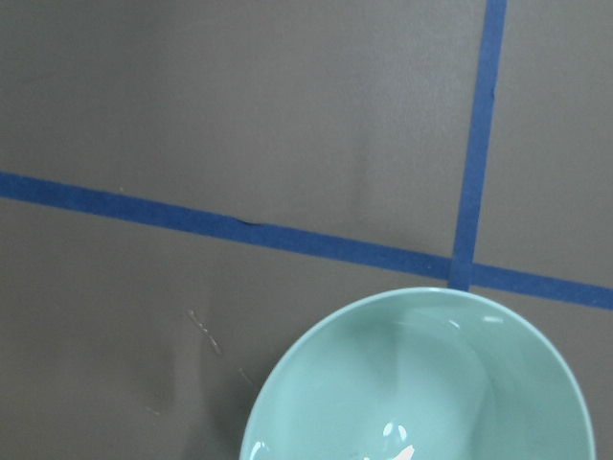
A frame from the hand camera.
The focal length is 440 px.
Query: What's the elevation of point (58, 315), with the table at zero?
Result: 0 millimetres
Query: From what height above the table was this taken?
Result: 180 millimetres
